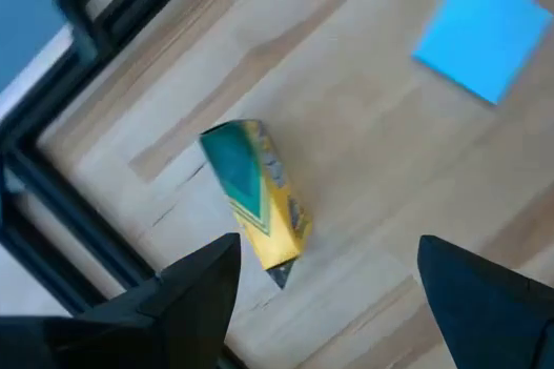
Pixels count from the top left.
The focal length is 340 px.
Q1. Does the yellow-green crayon box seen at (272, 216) sit on the left-hand side of the gripper in this picture? Return a boolean.
A1. True

Q2. To point the jaws dead-on at the light-blue square notepad, how much should they move horizontally and vertically in the tool frame? A rough figure will do.
A2. 5 inches right; 3 inches up.

Q3. Going 5.4 inches along the direction the fingers point: short of the yellow-green crayon box still? Return a boolean.
A3. False

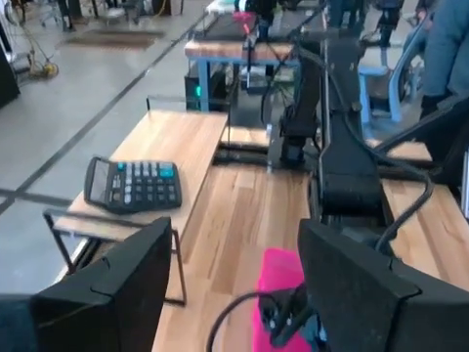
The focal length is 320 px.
Q4. Does the black calculator sit on the left-hand side of the gripper in this picture? Return a boolean.
A4. True

Q5. Going 10 inches along the direction the fingers point: short of the black calculator still? Return a boolean.
A5. True

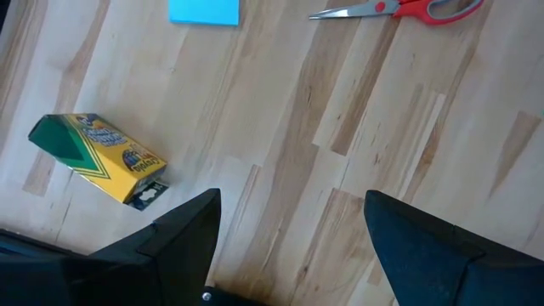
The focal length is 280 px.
Q6. Does the yellow-green crayon box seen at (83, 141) sit on the left-hand side of the gripper in this picture? Return a boolean.
A6. True

Q7. Going 10 inches along the direction the fingers point: short of the yellow-green crayon box still? Return a boolean.
A7. False

